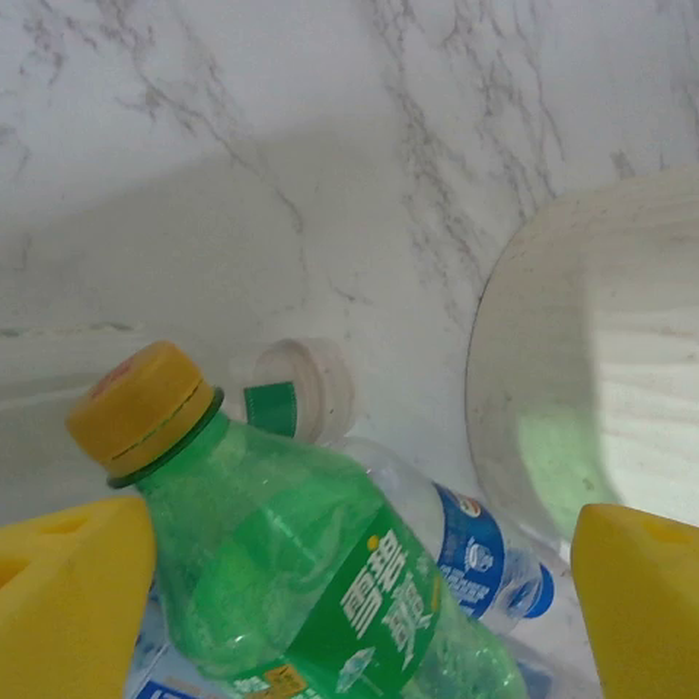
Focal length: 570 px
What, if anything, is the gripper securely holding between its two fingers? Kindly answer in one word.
Nothing
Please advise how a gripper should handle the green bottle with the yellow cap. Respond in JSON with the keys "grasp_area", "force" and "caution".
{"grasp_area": "the sides of the bottle body", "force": "gentle to moderate", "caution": "The plastic may deform if squeezed too hard, and neighbouring bottles may be disturbed."}
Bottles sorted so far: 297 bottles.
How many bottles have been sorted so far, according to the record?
297 bottles
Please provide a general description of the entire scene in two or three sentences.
Several plastic bottles lie close together on a pale, marble-patterned surface, the most prominent being a green one with a yellow cap. A clear bottle with a blue label and blue cap lies behind it, and a large, pale curved object stands on the right. Two yellow gripper fingers are visible at the lower edges of the view.
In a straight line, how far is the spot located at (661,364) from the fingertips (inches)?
6.0 inches
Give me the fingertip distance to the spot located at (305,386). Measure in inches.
3.9 inches
